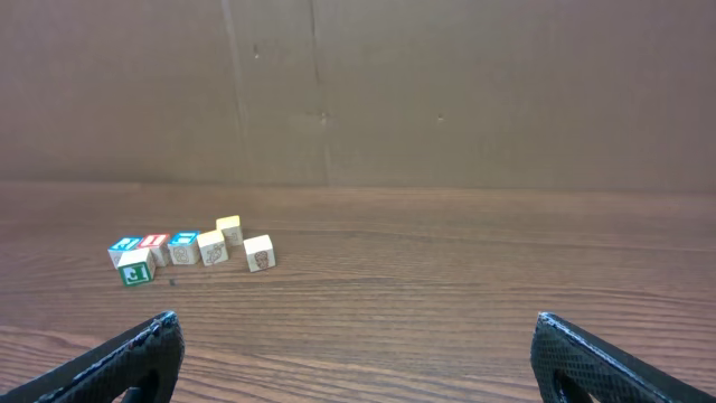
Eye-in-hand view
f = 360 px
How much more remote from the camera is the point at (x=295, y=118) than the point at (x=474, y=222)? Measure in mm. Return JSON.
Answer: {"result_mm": 104}
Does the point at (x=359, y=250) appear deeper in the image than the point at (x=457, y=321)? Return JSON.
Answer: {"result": true}
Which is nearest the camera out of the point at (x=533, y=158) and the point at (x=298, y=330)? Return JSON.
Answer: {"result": "point at (x=298, y=330)"}
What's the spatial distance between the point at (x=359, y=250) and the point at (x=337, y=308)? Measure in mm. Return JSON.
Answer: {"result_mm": 107}
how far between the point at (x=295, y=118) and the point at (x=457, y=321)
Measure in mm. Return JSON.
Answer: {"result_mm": 422}
